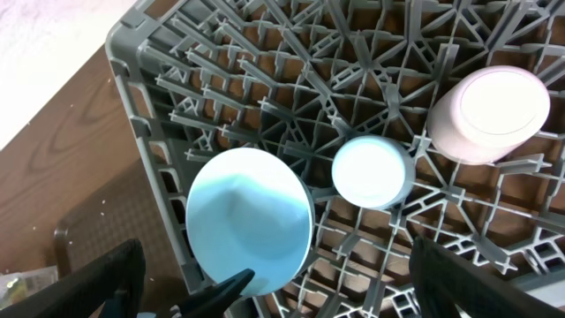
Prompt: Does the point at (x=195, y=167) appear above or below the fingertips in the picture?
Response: above

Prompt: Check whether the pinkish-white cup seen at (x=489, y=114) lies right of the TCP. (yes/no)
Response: yes

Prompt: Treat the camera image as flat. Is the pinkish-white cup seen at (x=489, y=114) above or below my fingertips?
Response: above

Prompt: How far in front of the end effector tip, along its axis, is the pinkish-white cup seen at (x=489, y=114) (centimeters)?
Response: 11.9 centimeters

